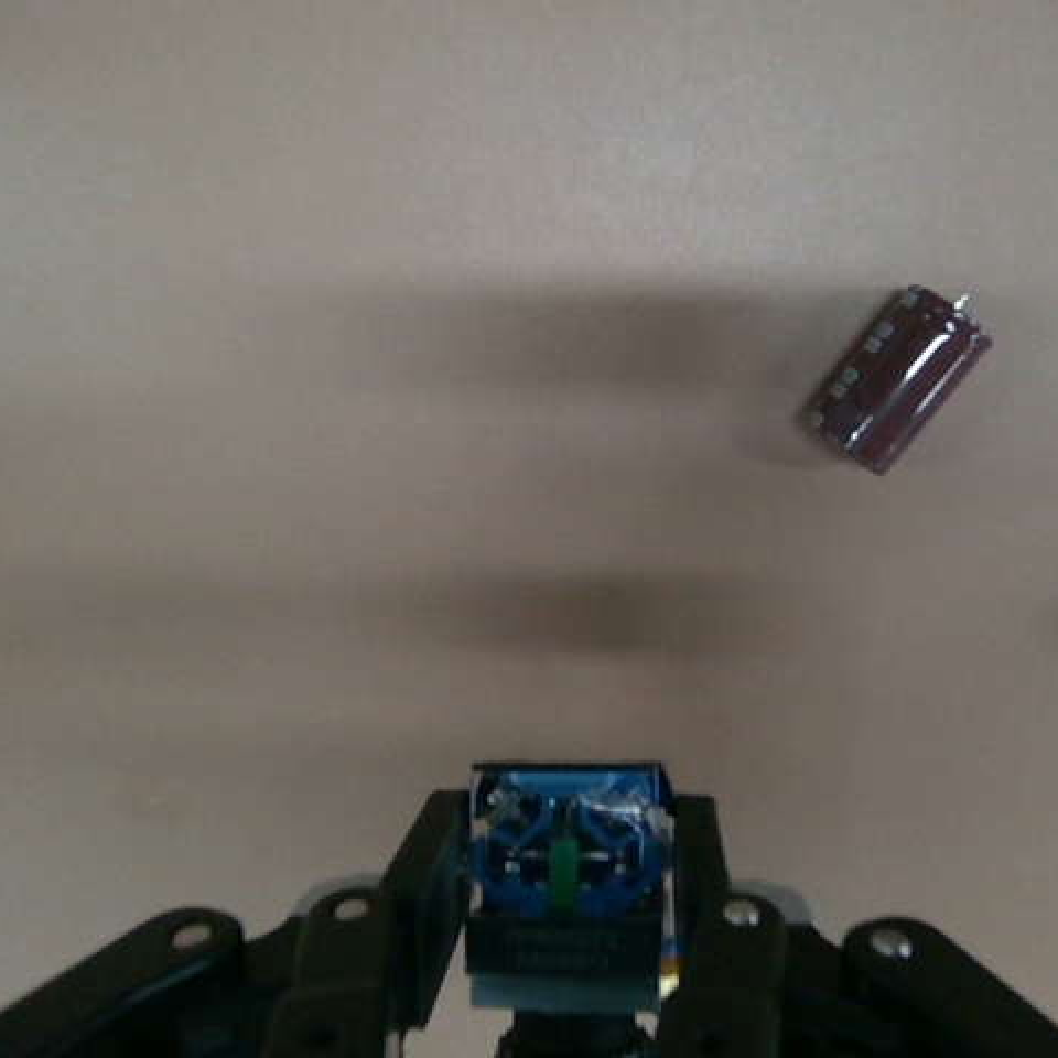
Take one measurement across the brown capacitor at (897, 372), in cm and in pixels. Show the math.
True size ≈ 5.4 cm
Endpoints: (833, 451), (955, 302)
Size in the image = √((955 − 833)² + (451 − 302)²) = 193 px
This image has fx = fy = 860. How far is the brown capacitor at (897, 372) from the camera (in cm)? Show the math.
Distance from the camera = focal length × true size / size in the image = 860 × 5.4 / 193 = 24.1 cm
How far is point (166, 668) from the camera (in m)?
0.32
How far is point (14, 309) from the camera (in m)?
0.28
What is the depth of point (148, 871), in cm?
34.8
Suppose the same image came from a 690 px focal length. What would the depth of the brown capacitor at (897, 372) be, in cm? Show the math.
Distance from the camera = focal length × true size / size in the image = 690 × 5.4 / 193 = 19.3 cm
